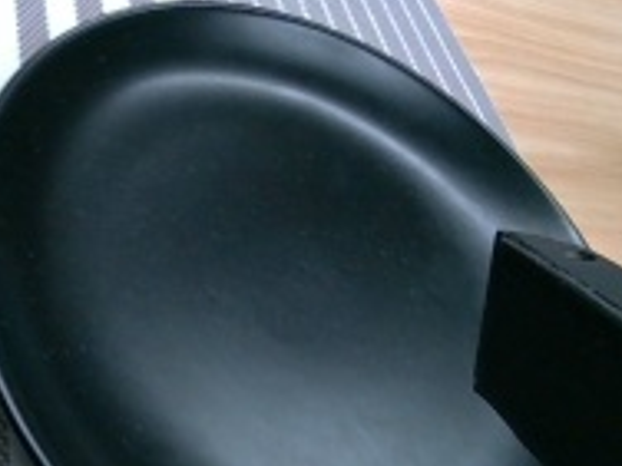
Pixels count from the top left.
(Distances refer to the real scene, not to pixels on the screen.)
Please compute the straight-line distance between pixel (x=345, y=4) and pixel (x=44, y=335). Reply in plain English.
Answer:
The real-world distance between pixel (x=345, y=4) and pixel (x=44, y=335) is approximately 234 mm.
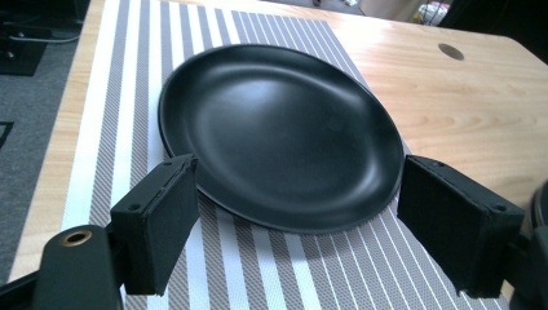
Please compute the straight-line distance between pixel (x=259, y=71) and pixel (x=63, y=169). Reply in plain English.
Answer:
The real-world distance between pixel (x=259, y=71) and pixel (x=63, y=169) is approximately 192 mm.
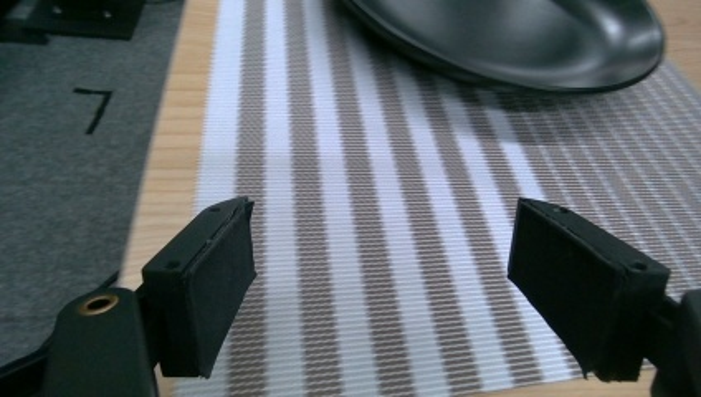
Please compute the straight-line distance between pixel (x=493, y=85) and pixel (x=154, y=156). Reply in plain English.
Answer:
The real-world distance between pixel (x=493, y=85) and pixel (x=154, y=156) is approximately 157 mm.
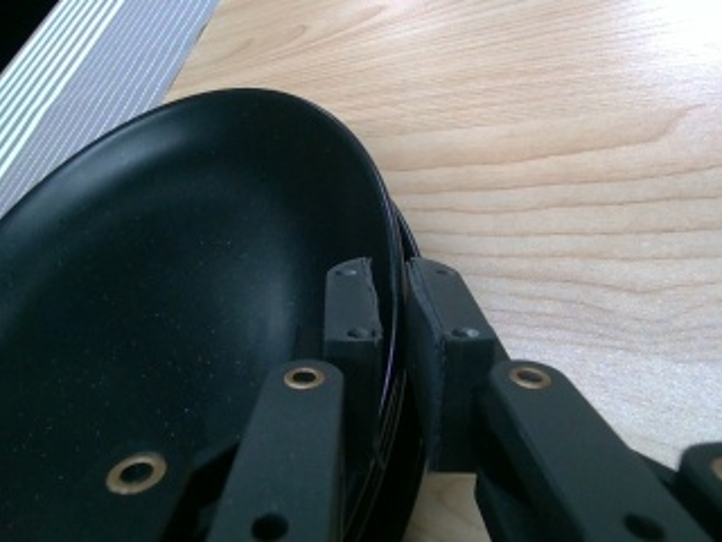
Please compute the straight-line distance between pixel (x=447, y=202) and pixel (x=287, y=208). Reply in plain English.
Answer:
The real-world distance between pixel (x=447, y=202) and pixel (x=287, y=208) is approximately 57 mm.
